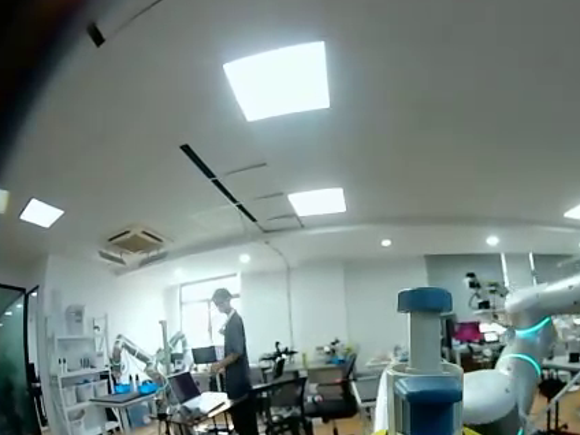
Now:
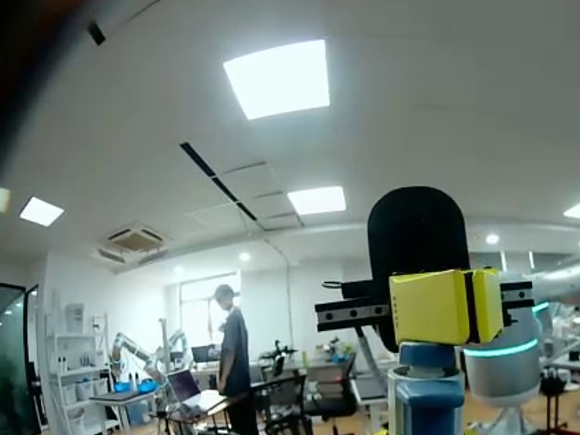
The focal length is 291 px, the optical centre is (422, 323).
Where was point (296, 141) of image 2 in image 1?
[296, 143]
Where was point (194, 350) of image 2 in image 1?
[195, 352]
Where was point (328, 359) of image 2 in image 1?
[329, 360]
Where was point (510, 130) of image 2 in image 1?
[510, 132]
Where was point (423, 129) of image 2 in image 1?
[423, 131]
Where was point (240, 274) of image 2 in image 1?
[240, 275]
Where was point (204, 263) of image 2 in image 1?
[204, 264]
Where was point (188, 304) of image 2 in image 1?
[188, 305]
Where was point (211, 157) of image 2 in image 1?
[211, 159]
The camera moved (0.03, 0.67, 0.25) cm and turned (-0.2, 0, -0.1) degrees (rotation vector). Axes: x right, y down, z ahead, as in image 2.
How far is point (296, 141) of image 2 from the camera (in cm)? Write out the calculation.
In image 1: (296, 143)
Lens distortion: too large to triangulate
Depth by eye ≈ 176.5 cm
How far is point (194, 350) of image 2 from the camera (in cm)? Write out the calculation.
In image 1: (195, 352)
Lens distortion: too large to triangulate
Depth by eye ≈ 434.1 cm
